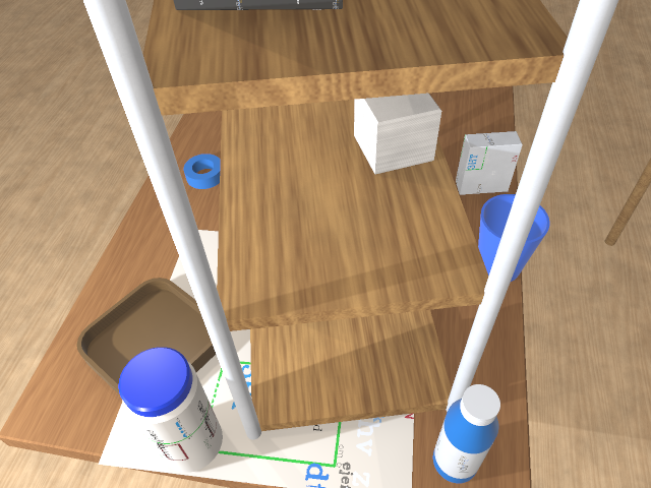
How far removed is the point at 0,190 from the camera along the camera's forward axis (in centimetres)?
176.1

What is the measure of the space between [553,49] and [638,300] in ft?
4.508

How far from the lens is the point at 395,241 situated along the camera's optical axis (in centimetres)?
45.1

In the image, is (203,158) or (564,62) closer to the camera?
(564,62)

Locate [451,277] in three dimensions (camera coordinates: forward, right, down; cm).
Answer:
(42.6, 9.8, 2.6)

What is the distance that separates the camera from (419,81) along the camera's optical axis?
0.266 m

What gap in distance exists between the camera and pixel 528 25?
281mm

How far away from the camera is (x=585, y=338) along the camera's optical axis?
1355mm

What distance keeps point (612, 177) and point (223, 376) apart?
154.3 cm

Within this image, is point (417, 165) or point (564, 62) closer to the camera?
point (564, 62)

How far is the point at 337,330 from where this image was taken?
0.629 metres

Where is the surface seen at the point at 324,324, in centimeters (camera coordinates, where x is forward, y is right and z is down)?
(63.5, 0.0, 9.3)

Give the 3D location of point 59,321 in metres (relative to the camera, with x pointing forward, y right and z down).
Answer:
(1.436, -0.689, 0.202)

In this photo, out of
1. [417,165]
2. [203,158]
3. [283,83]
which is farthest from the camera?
[203,158]

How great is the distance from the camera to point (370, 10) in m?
0.295

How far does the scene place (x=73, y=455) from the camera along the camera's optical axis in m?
0.582

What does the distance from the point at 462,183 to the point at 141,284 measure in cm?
44.6

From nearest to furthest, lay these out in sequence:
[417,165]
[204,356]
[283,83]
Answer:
[283,83]
[417,165]
[204,356]

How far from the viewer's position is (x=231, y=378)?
46.1 cm

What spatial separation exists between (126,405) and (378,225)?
0.252m

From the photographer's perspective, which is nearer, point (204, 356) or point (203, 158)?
point (204, 356)

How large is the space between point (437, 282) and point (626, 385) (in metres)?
1.089

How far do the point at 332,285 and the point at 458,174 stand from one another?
1.393 ft
